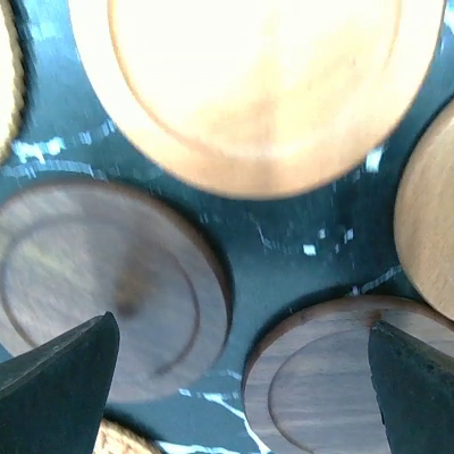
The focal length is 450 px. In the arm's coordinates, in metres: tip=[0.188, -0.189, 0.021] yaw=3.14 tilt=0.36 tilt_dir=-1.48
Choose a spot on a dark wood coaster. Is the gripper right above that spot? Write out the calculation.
Dark wood coaster: pixel (76, 249)
Spot straight below the gripper: (242, 314)
Error right in the image: about -0.052 m
Error up in the image: about 0.028 m
Image right, in the arm's axes = (cos(yaw), sin(yaw)) = (cos(3.14), sin(3.14)) = (-1.000, 0.002)
Image up, in the arm's axes = (-sin(yaw), cos(yaw)) = (-0.002, -1.000)
Move = error right * image right + error up * image up = -0.052 * (-1.000, 0.002) + 0.028 * (-0.002, -1.000) = (0.052, -0.028) m
Goal = tip + move = (0.188, -0.189) + (0.052, -0.028) = (0.240, -0.217) m
Length of the move = sqrt(0.052^2 + (-0.028)^2) = 0.059 m
Lined up (within 0.02 m)? 0.059 >= 0.02, so no
